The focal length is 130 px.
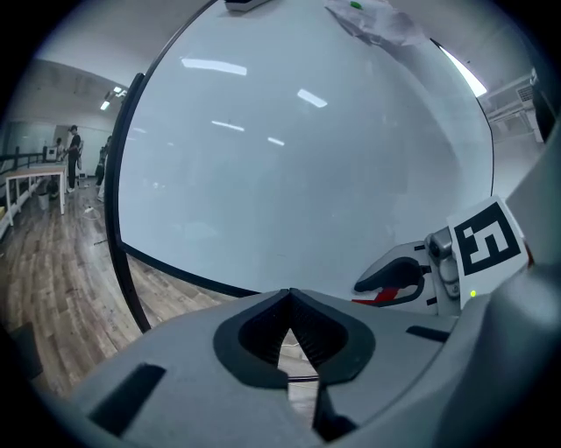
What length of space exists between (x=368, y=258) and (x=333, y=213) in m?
0.105

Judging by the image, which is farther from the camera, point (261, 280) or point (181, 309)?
point (181, 309)

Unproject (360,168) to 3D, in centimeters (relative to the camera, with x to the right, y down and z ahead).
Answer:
(10.0, -7.4, 15.6)

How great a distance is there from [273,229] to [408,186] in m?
0.225

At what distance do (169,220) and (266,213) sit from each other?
0.147m

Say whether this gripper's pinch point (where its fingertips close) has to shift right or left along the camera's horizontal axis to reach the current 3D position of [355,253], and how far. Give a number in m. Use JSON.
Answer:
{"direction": "right", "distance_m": 0.100}

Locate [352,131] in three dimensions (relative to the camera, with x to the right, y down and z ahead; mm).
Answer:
(88, -121, 143)

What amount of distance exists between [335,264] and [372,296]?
12.8 cm

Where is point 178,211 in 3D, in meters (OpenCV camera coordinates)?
(-0.150, -0.017, 0.156)

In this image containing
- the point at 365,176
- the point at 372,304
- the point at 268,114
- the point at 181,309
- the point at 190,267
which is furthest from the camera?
the point at 181,309

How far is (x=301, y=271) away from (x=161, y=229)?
0.226 m

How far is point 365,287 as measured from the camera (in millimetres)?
168

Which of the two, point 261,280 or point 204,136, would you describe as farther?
point 261,280

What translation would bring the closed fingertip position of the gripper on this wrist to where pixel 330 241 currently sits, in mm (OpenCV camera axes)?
(54, -27, 72)

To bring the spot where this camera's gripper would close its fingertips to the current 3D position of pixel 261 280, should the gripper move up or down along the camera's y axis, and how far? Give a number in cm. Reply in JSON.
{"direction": "down", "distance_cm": 3.4}

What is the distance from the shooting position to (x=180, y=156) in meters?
0.137

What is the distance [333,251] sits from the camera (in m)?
0.186

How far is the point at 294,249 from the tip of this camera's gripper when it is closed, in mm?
73

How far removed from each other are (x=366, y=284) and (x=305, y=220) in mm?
131

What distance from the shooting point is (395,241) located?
0.628 ft

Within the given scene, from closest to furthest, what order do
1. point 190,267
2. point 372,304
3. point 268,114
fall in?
point 268,114
point 190,267
point 372,304

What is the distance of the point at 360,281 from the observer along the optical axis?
0.176 m

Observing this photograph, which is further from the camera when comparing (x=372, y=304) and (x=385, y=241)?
(x=372, y=304)

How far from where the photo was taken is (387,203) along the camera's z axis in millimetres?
171

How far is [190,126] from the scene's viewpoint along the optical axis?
128 mm

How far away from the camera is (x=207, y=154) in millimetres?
141

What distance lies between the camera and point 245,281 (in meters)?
0.191
